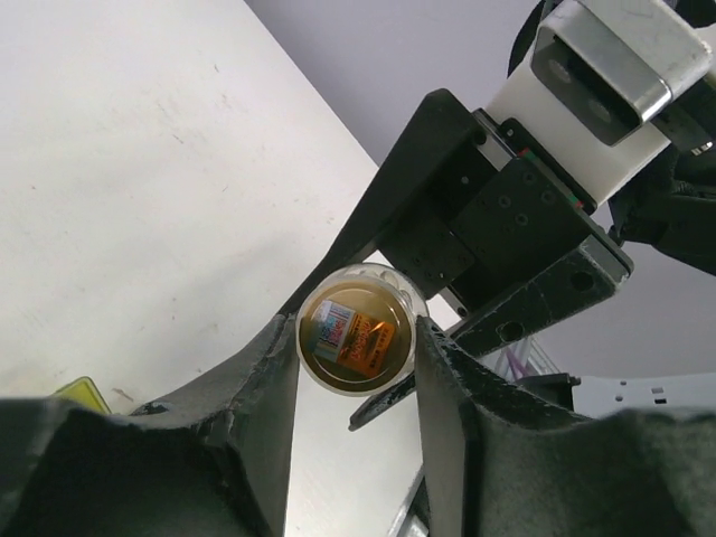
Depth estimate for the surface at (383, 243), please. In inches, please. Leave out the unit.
8.8
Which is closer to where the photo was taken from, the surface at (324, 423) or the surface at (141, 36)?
surface at (324, 423)
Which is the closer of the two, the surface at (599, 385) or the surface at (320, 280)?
surface at (320, 280)
